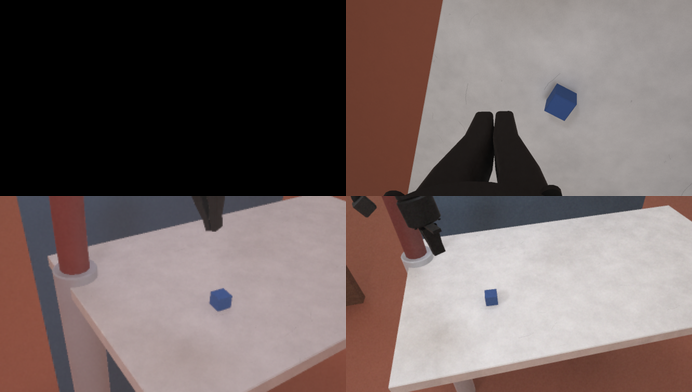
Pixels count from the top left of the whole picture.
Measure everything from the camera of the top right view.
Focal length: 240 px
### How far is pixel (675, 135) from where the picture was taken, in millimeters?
Around 316mm.

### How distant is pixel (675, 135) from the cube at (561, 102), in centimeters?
Around 16cm.

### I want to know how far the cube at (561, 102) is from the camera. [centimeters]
Around 29cm.

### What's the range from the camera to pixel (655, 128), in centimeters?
Around 32cm.

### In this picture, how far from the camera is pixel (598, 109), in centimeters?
Around 32cm.

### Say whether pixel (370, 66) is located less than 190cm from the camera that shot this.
Yep.

